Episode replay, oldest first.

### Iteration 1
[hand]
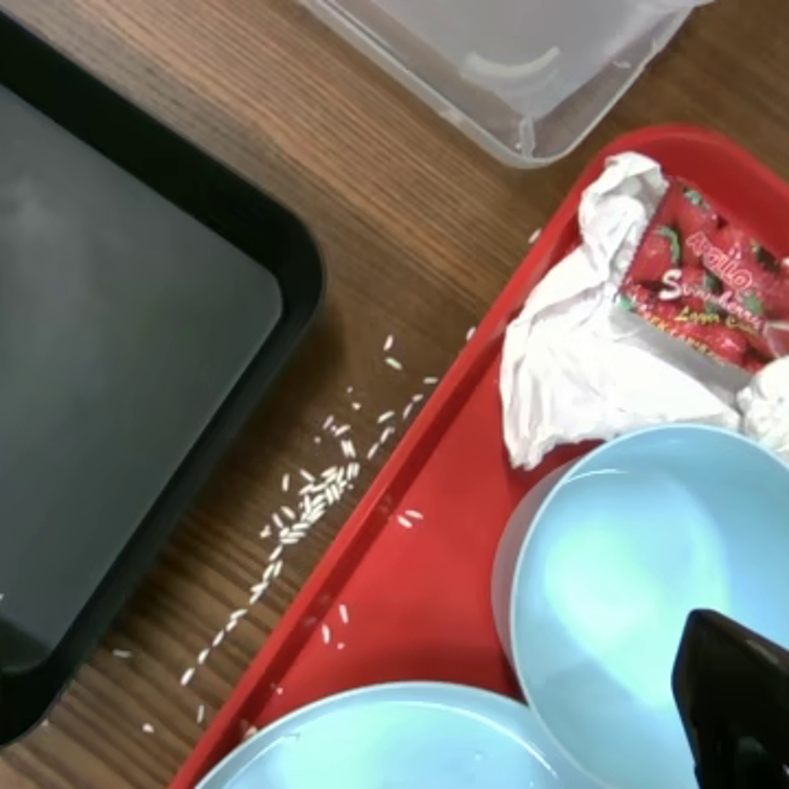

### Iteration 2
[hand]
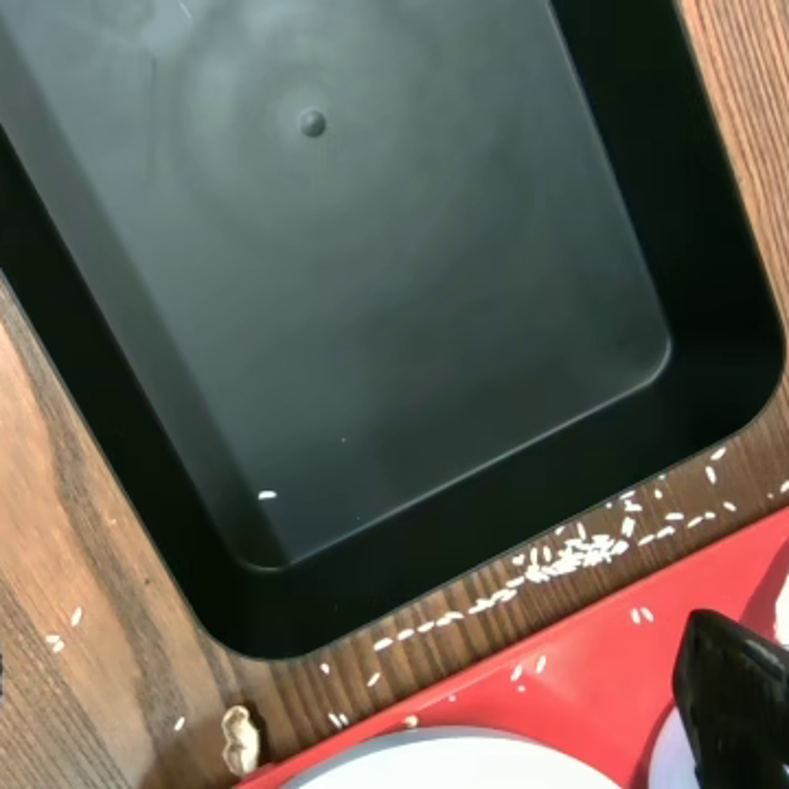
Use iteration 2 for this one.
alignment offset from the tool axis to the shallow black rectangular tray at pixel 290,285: left by 1.4cm and up by 0.5cm
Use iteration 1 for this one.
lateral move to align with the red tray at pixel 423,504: right by 3.3cm
